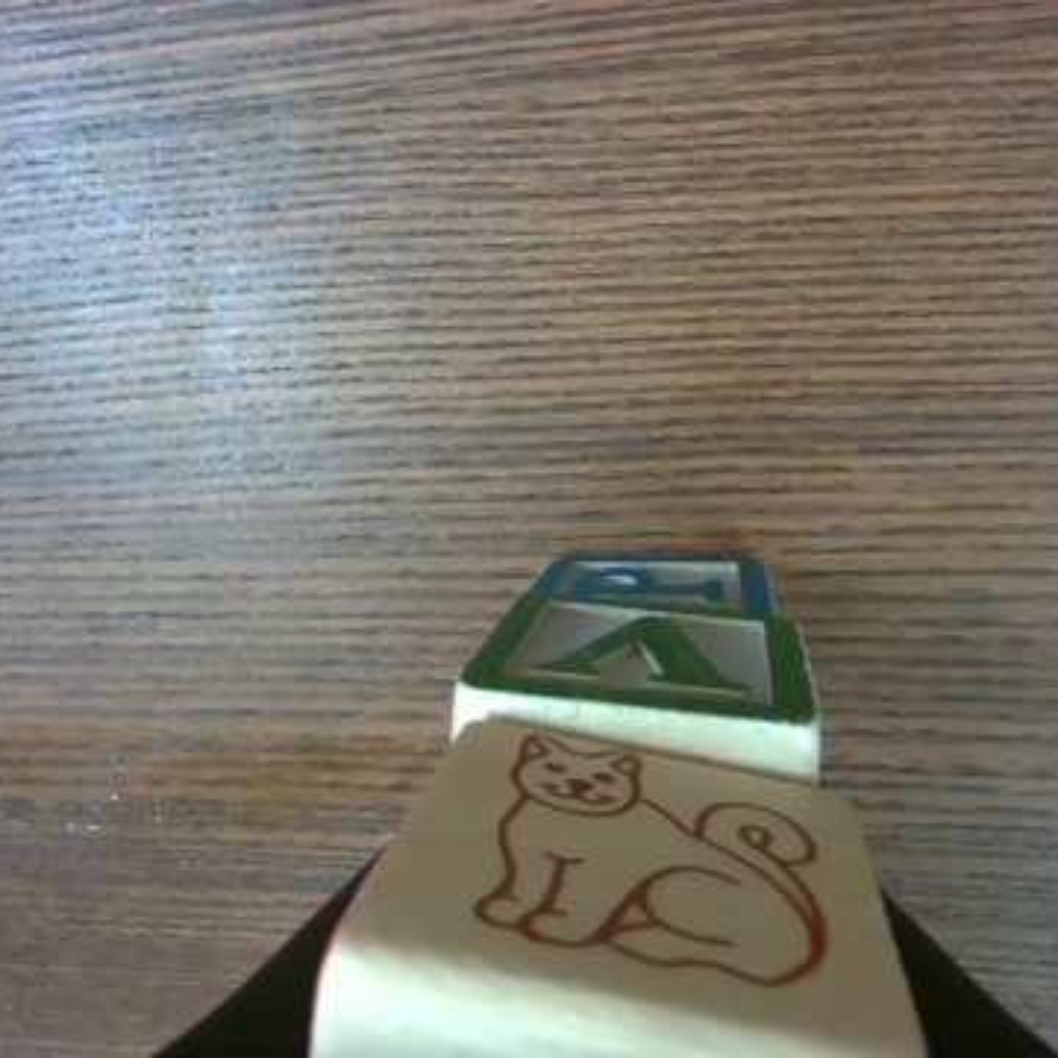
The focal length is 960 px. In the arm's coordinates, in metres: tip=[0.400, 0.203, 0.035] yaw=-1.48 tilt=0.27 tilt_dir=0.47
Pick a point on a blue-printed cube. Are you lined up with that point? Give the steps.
Blue-printed cube: pixel (659, 577)
Spot straight below the gripper: (646, 712)
Error right in the image ≈ 0.002 m
Error up in the image ≈ 0.023 m
Image right, in the arm's axes = (cos(yaw), sin(yaw)) = (cos(-1.48), sin(-1.48)) = (0.091, -0.996)
Image up, in the arm's axes = (-sin(yaw), cos(yaw)) = (0.996, 0.091)
Move = error right × image right + error up × image up = 0.002 × (0.091, -0.996) + 0.023 × (0.996, 0.091) = (0.023, 0.000) m
New position = tip + move = (0.400, 0.203) + (0.023, 0.000) = (0.423, 0.203) m
Distance to move = √(0.023² + 0.000²) = 0.023 m
Lined up (within 0.02 m)? 0.023 ≥ 0.02, so no
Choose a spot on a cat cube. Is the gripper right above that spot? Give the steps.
Cat cube: pixel (621, 865)
Spot straight below the gripper: (646, 712)
Error right in the image ≈ 0.003 m
Error up in the image ≈ 0.016 m (measured in the arm's xy plane; from this camera angle, the point appears below the landing spot)
Image right, in the arm's axes = (cos(yaw), sin(yaw)) = (cos(-1.48), sin(-1.48)) = (0.091, -0.996)
Image up, in the arm's axes = (-sin(yaw), cos(yaw)) = (0.996, 0.091)
Move = error right × image right + error up × image up = 0.003 × (0.091, -0.996) + 0.016 × (0.996, 0.091) = (0.016, -0.002) m
New position = tip + move = (0.400, 0.203) + (0.016, -0.002) = (0.416, 0.201) m
Distance to move = √(0.016² + (-0.002)²) = 0.016 m
Lined up (within 0.02 m)? 0.016 < 0.02, so yes
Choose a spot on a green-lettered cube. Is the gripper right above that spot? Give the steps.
Green-lettered cube: pixel (639, 653)
Spot straight below the gripper: (646, 712)
Error right in the image ≈ 0.002 m
Error up in the image ≈ 0.022 m
Image right, in the arm's axes = (cos(yaw), sin(yaw)) = (cos(-1.48), sin(-1.48)) = (0.091, -0.996)
Image up, in the arm's axes = (-sin(yaw), cos(yaw)) = (0.996, 0.091)
Move = error right × image right + error up × image up = 0.002 × (0.091, -0.996) + 0.022 × (0.996, 0.091) = (0.022, 0.000) m
New position = tip + move = (0.400, 0.203) + (0.022, 0.000) = (0.422, 0.203) m
Distance to move = √(0.022² + 0.000²) = 0.022 m
Lined up (within 0.02 m)? 0.022 ≥ 0.02, so no
